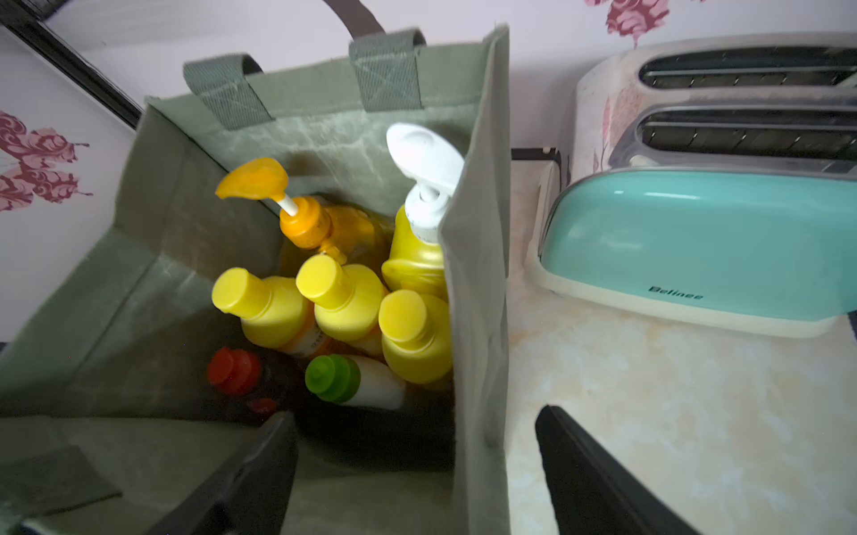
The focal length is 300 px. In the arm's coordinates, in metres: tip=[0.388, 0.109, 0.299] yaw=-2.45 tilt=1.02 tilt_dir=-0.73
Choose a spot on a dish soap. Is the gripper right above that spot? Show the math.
Dish soap: at (343, 301)
Going straight down, the gripper lands at: (479, 444)
Offset right in the image: about -0.070 m
Offset up in the image: about 0.074 m
Image right, in the arm's axes = (cos(yaw), sin(yaw)) = (cos(-2.45), sin(-2.45)) = (-0.770, -0.638)
Image up, in the arm's axes = (-sin(yaw), cos(yaw)) = (0.638, -0.770)
Move = offset right * image right + offset up * image up = -0.070 * (-0.770, -0.638) + 0.074 * (0.638, -0.770) = (0.101, -0.012) m
Goal = tip + move = (0.388, 0.109) + (0.101, -0.012) = (0.489, 0.097) m
Length of the move = sqrt(0.101^2 + (-0.012)^2) = 0.102 m
Lined up (within 0.02 m)? 0.102 >= 0.02, so no
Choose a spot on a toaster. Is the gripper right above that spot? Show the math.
Toaster: at (695, 241)
Going straight down, the gripper lands at: (479, 444)
Offset right in the image: about 0.189 m
Offset up in the image: about 0.126 m
Image right, in the arm's axes = (cos(yaw), sin(yaw)) = (cos(-2.45), sin(-2.45)) = (-0.770, -0.638)
Image up, in the arm's axes = (-sin(yaw), cos(yaw)) = (0.638, -0.770)
Move = offset right * image right + offset up * image up = 0.189 * (-0.770, -0.638) + 0.126 * (0.638, -0.770) = (-0.065, -0.218) m
Goal = tip + move = (0.388, 0.109) + (-0.065, -0.218) = (0.323, -0.109) m
Length of the move = sqrt((-0.065)^2 + (-0.218)^2) = 0.227 m
Lined up (within 0.02 m)? 0.227 >= 0.02, so no
